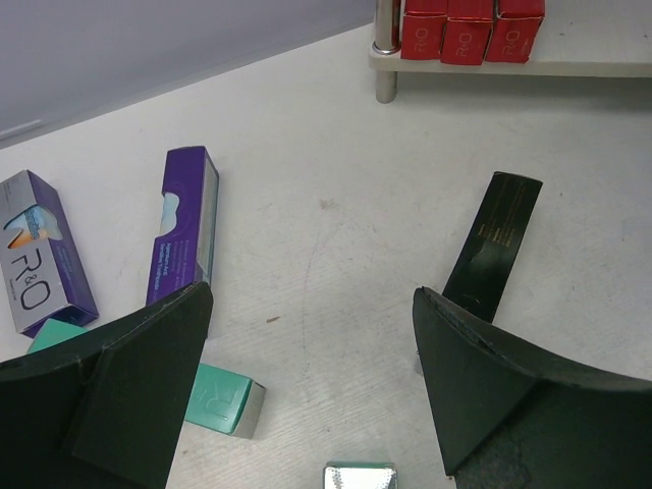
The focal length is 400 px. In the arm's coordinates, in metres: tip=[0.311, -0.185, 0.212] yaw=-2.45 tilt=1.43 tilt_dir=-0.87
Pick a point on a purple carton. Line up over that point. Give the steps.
Purple carton: at (184, 245)
Spot straight below the gripper: (343, 398)
Error right in the picture ≈ -0.133 m
Error up in the picture ≈ 0.118 m
Picture right, in the arm's axes = (cos(yaw), sin(yaw)) = (cos(-2.45), sin(-2.45)) = (-0.770, -0.638)
Picture up, in the arm's axes = (-sin(yaw), cos(yaw)) = (0.638, -0.770)
Move = error right * picture right + error up * picture up = -0.133 * (-0.770, -0.638) + 0.118 * (0.638, -0.770) = (0.178, -0.006) m
New position = tip + move = (0.311, -0.185) + (0.178, -0.006) = (0.489, -0.191) m
Length of the move = sqrt(0.178^2 + (-0.006)^2) = 0.178 m
Lined up already (within 0.02 m)? 0.178 >= 0.02, so no
